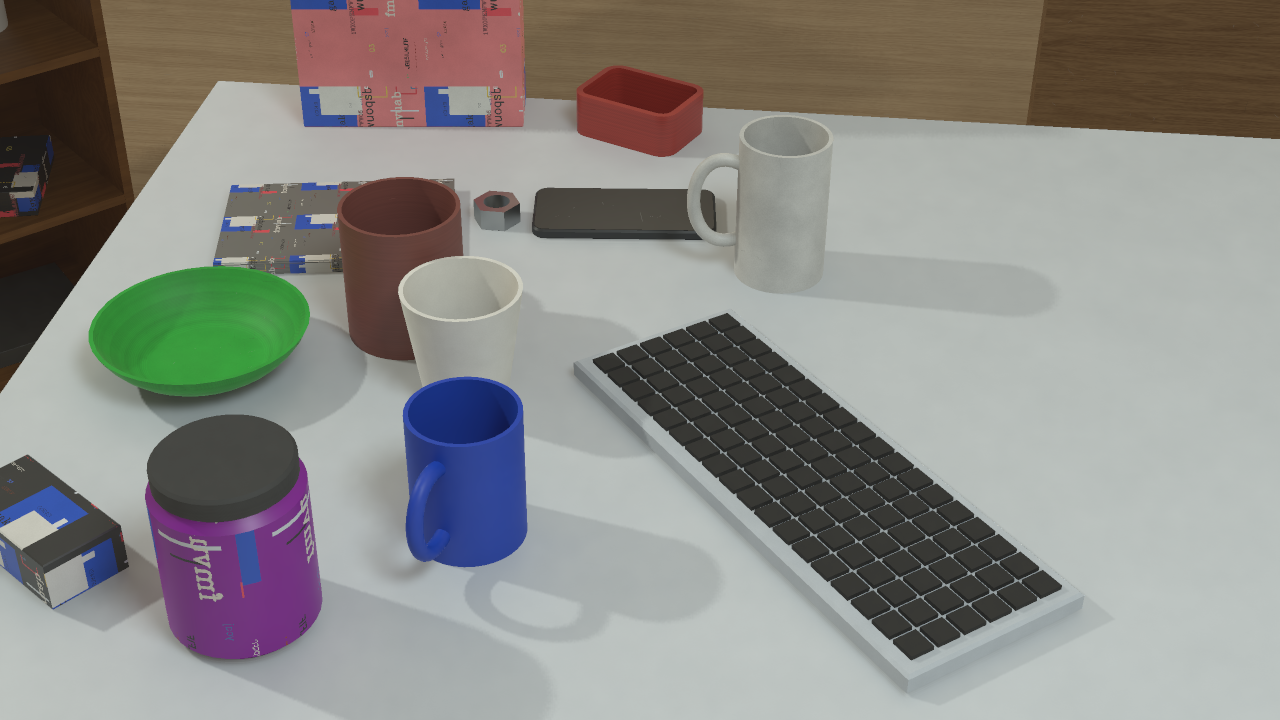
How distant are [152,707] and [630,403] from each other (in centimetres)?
36.9

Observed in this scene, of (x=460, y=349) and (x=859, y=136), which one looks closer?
(x=460, y=349)

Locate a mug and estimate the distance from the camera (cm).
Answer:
(774,202), 127.4 cm

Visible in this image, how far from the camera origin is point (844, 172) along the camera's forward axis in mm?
1472

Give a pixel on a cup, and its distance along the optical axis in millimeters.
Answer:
(462,299), 1208 millimeters

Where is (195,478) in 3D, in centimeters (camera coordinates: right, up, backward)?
(-23.5, -6.3, -94.6)

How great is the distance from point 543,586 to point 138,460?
0.951 ft

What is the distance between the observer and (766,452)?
1129mm

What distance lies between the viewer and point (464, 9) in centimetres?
147.3

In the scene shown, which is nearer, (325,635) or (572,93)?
(325,635)

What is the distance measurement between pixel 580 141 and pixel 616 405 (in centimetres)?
39.8

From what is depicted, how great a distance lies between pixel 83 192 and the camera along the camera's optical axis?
2.34 metres

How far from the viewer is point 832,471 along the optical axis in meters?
1.11

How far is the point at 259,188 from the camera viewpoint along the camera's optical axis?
1420mm

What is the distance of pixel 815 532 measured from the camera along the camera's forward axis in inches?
41.99

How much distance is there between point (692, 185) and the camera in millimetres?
1298

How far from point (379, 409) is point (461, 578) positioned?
18.2 centimetres

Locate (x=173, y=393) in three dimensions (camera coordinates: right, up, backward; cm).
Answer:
(-30.5, -2.2, -117.0)
